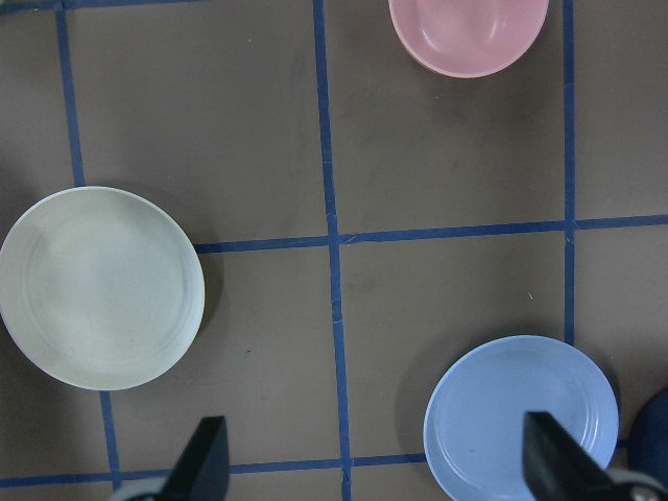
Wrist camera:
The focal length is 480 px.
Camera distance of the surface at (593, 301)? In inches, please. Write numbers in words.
twenty inches
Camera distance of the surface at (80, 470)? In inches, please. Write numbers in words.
twenty inches
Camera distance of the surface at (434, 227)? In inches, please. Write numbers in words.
nineteen inches
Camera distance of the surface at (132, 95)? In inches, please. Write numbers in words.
eighteen inches
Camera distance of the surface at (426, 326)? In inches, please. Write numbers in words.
twenty inches
